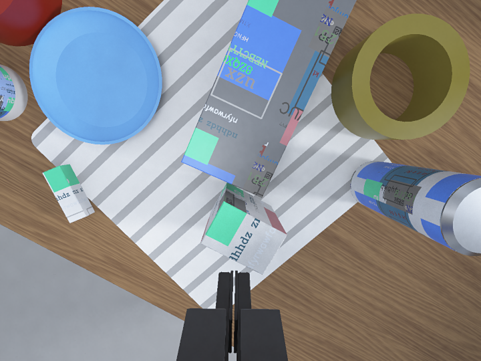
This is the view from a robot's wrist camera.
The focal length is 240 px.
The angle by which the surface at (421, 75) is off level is 90 deg.
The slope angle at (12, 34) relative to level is 90 deg.
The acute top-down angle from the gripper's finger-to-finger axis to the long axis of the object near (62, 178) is 67 deg.
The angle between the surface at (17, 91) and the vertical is 1 deg.
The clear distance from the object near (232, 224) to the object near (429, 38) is 122 millimeters.
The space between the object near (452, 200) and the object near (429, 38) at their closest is 24 millimeters.
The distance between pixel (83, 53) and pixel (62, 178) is 133 millimeters.
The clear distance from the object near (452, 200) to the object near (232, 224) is 93 millimeters.
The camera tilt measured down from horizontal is 81 deg.
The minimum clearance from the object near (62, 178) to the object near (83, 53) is 33 millimeters.
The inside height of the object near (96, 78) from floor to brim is 10 millimeters.
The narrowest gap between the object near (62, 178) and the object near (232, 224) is 135 millimeters.
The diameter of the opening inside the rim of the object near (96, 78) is 126 millimeters.
